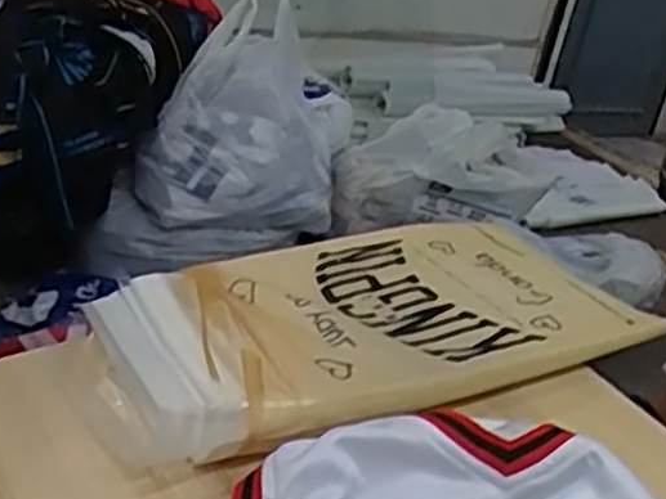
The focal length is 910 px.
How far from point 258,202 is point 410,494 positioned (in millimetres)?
1371

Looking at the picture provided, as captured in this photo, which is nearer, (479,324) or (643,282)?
(479,324)

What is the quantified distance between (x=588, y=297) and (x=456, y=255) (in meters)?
0.120

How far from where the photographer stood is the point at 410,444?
550 millimetres

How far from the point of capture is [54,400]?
0.620 m

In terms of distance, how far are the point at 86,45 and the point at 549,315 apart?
1232mm

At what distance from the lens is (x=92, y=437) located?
0.596 m

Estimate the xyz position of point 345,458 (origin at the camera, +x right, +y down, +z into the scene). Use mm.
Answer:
(8, 123, 536)

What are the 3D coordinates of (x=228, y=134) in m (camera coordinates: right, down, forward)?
(-0.208, -0.230, 1.796)

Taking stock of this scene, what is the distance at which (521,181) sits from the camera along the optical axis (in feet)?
7.023

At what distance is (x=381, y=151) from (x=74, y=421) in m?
1.539

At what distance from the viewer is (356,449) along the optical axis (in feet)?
1.776

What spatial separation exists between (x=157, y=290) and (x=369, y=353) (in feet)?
0.582

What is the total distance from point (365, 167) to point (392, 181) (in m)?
0.086

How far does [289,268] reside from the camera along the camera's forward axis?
2.453 feet

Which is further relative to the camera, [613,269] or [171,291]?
[613,269]

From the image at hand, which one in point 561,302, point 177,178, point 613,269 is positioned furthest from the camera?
point 613,269

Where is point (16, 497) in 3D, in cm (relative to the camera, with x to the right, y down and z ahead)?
(-19.1, 14.9, 54.8)

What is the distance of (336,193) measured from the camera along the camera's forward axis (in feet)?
6.657

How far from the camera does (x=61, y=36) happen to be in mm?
1643

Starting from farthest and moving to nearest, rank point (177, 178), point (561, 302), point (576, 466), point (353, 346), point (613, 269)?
point (613, 269) → point (177, 178) → point (561, 302) → point (353, 346) → point (576, 466)

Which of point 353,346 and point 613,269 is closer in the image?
point 353,346

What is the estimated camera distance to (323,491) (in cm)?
51.9
